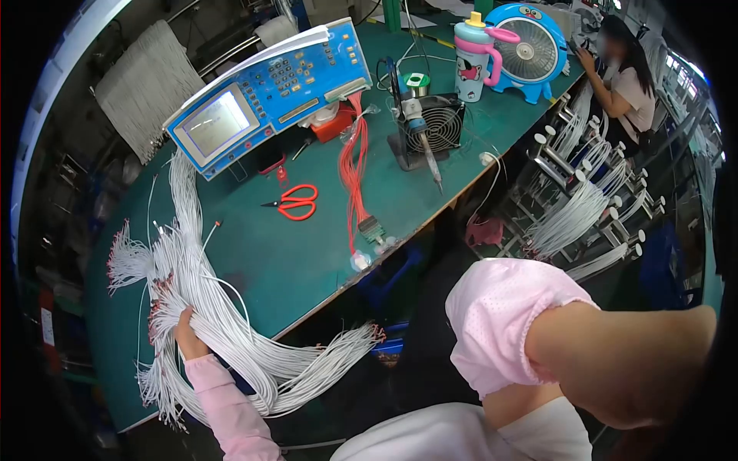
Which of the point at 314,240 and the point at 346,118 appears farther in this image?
the point at 346,118

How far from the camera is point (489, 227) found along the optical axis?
3.532 feet

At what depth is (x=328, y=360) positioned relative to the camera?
43.6 centimetres

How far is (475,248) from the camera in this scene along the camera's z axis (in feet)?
3.824

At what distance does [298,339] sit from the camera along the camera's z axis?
53.9cm

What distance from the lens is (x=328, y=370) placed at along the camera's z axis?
0.424 m

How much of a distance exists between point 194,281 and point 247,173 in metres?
0.288

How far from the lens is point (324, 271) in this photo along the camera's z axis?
0.397 metres

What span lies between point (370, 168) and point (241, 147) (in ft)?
0.902

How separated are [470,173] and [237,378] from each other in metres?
0.602

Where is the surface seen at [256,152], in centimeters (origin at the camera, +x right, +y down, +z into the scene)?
(-28.4, -17.0, 51.3)

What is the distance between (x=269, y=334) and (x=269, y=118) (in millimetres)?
409

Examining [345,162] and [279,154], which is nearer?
[345,162]

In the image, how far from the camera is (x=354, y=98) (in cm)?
39.8

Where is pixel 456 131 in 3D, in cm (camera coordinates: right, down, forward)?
(16.7, -17.7, 42.4)

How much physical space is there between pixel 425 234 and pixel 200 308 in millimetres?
792

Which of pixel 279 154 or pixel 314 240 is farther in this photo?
pixel 279 154

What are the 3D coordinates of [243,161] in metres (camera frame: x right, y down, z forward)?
(-0.322, -0.150, 0.513)

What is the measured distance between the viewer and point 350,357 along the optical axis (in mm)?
475

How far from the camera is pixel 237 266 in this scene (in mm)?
424

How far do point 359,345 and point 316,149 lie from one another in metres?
0.478
